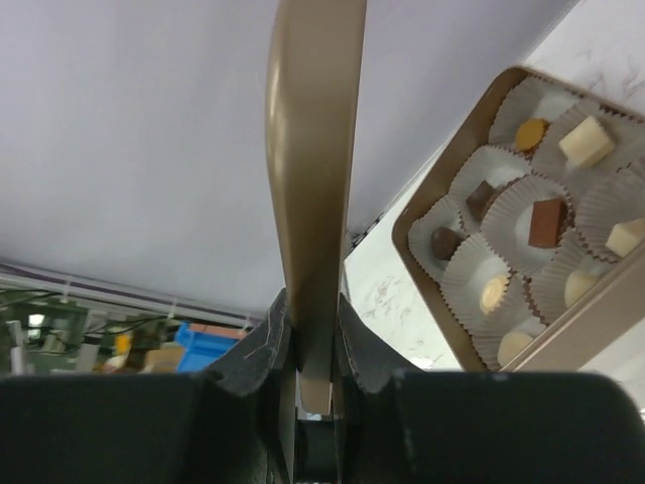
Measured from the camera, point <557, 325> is 22.7 cm away.
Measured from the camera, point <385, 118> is 48.1 cm away.
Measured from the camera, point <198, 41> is 39.5 cm away.
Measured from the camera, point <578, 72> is 31.7 cm away.
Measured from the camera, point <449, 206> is 37.1 cm away.
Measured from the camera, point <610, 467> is 2.9 cm away.
